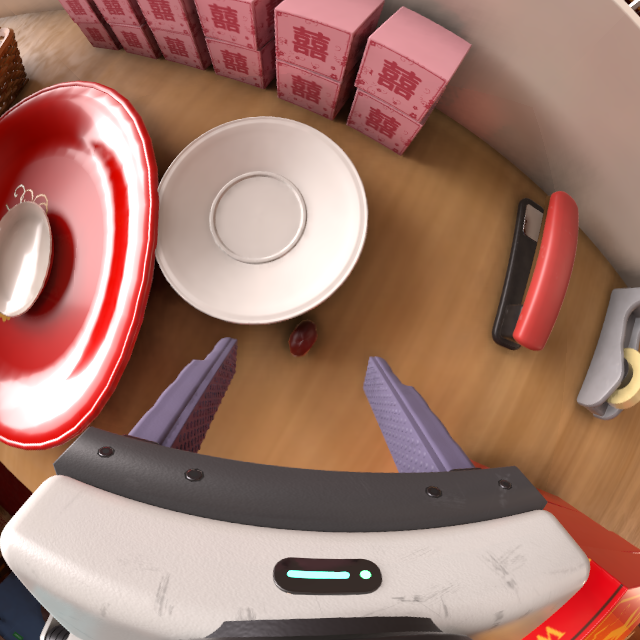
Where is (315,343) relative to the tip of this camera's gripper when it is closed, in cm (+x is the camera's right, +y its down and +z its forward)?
(0.8, -1.2, 3.3)

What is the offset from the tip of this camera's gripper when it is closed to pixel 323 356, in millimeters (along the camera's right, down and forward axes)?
(15, -2, 33)

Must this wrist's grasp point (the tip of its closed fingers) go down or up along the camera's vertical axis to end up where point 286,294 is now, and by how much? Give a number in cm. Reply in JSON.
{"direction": "up", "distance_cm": 4.6}

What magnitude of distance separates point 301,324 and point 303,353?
0.02 m

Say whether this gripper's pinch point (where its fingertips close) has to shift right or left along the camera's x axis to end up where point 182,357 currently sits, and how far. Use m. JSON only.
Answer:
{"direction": "left", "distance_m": 0.096}

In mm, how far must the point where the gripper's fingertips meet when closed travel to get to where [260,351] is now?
45

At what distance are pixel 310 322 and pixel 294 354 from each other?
26 mm

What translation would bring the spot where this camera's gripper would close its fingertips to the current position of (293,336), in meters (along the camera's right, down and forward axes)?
(-0.007, -0.018, 0.016)

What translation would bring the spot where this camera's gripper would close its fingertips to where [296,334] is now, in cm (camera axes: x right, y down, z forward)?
(-0.5, -2.0, 1.5)

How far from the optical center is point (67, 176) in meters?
0.21

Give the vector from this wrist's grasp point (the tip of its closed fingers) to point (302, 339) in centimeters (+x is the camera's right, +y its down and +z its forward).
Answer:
(0.0, -1.6, 1.4)

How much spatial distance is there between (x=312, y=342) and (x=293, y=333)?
0.049 feet

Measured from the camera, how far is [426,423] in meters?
0.12

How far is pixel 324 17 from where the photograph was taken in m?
0.13

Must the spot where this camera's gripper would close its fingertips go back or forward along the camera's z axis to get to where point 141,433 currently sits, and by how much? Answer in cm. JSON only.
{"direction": "back", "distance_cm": 12.0}

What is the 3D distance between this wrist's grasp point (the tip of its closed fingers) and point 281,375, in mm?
38

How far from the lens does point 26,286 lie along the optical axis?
20.6cm

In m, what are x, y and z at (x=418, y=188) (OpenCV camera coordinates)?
(0.084, -0.112, 0.242)

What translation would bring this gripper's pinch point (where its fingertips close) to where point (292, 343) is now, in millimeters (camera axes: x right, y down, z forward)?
(-8, -13, 16)

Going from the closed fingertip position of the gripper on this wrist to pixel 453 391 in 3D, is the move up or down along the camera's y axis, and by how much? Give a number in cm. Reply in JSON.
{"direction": "down", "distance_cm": 3.2}
